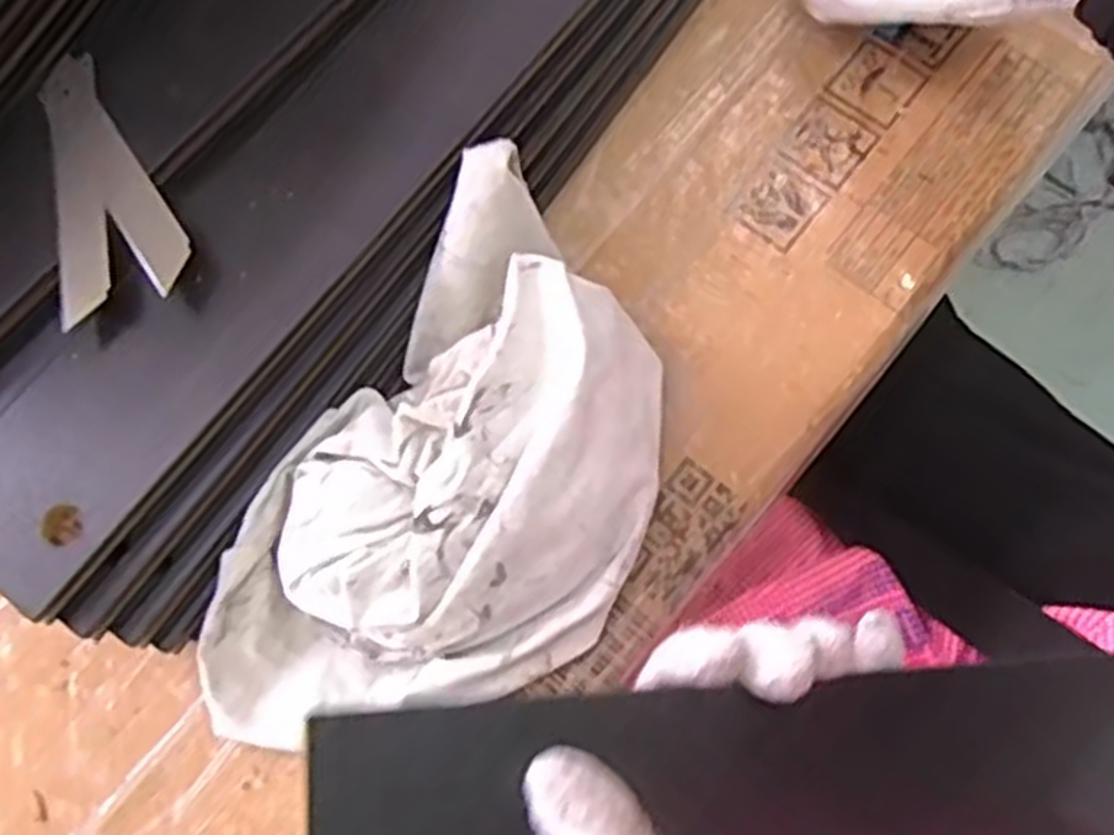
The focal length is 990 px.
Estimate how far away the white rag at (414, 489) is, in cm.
35.5
